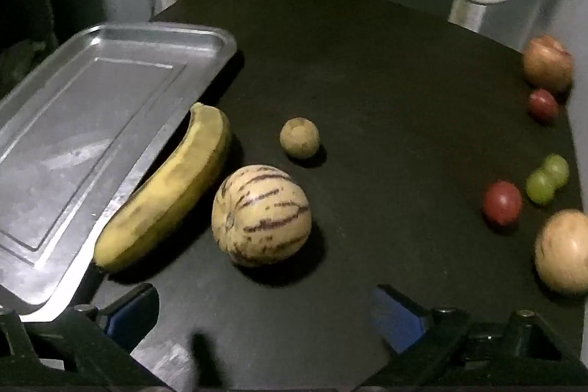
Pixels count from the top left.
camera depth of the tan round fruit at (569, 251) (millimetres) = 163
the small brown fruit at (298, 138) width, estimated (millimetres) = 26
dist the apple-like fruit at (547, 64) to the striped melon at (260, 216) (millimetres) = 351
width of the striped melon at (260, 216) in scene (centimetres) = 5.3
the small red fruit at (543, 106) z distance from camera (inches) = 10.7
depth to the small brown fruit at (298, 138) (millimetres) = 239
